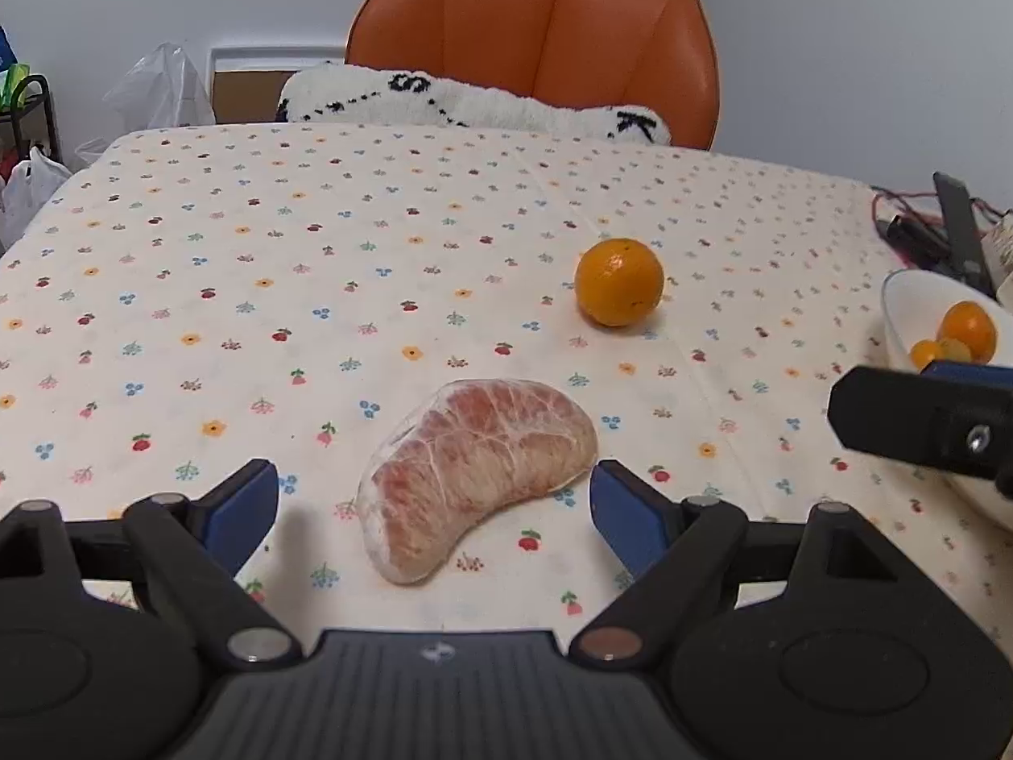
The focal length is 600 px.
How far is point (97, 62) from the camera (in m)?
1.38
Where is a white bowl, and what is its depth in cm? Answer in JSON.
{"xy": [926, 304], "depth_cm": 26.5}
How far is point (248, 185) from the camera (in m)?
0.33
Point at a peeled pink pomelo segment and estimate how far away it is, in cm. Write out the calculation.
Position in the image: (475, 473)
Edge pixels: (424, 403), (495, 513)
Apparent size = √((495 - 424)² + (513 - 403)²) = 131 px
Real size ≈ 4.0 cm
Depth = focal length · real size / apparent size = 600 · 4.0 / 131 = 18.3 cm
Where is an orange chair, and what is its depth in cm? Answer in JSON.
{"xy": [539, 22], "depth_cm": 71.8}
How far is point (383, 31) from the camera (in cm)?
69.9
